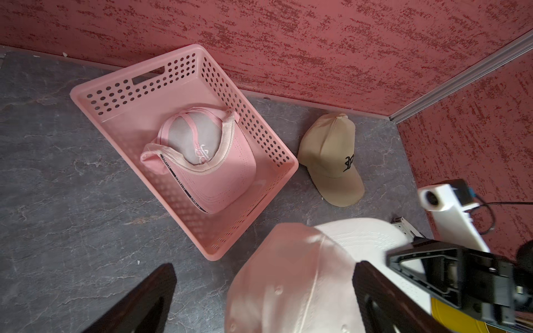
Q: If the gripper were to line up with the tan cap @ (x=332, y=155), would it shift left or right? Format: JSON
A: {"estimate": "right"}
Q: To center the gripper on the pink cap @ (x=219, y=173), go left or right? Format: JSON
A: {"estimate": "left"}
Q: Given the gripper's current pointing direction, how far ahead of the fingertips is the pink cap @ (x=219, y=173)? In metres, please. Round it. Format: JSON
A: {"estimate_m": 0.29}
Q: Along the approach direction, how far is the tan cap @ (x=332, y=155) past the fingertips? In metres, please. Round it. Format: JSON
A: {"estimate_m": 0.38}
